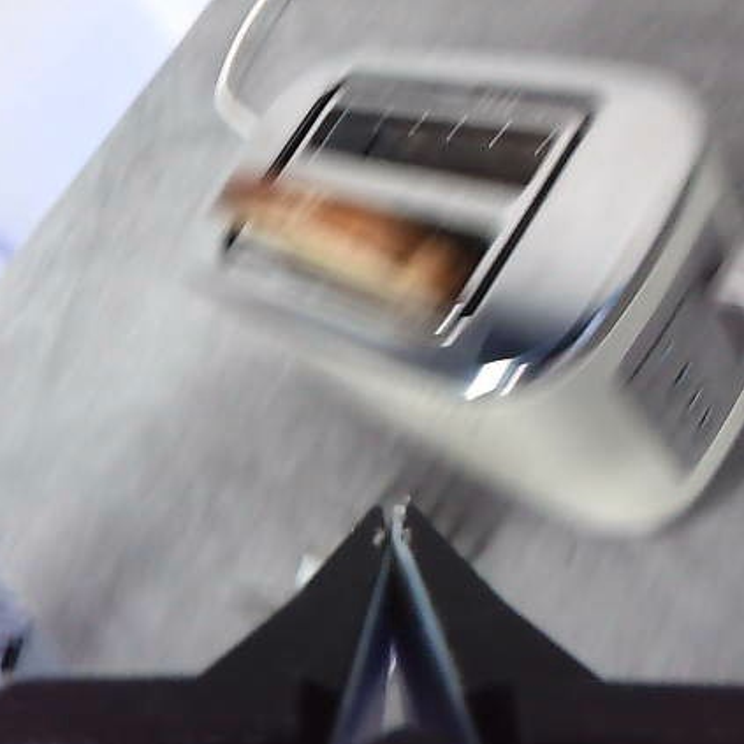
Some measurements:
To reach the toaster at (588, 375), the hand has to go right.
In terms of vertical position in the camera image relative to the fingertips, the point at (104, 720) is further down.
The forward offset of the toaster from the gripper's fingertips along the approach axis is 152 millimetres.
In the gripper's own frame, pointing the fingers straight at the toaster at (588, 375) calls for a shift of 67 millimetres right and 28 millimetres down.
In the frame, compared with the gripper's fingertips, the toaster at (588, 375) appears higher.
